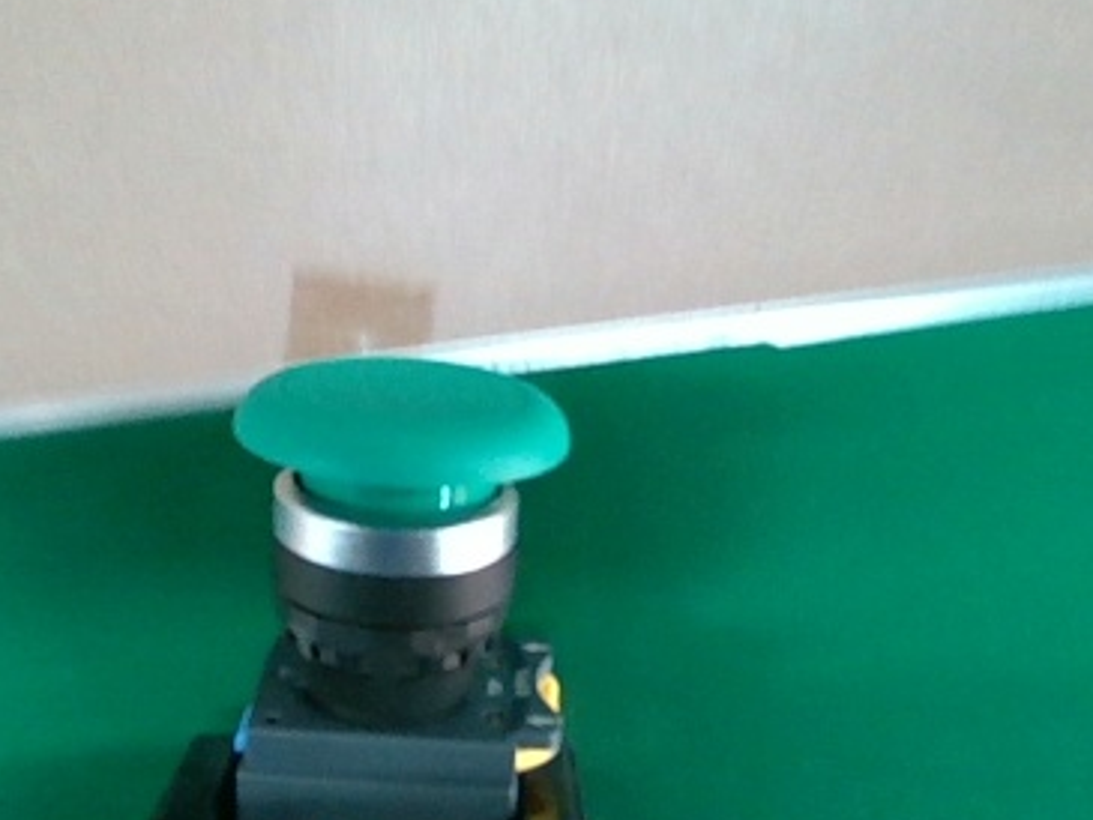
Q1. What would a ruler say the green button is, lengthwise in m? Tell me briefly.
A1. close to 0.038 m

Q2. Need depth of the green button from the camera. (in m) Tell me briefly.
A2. 0.133 m from the camera.

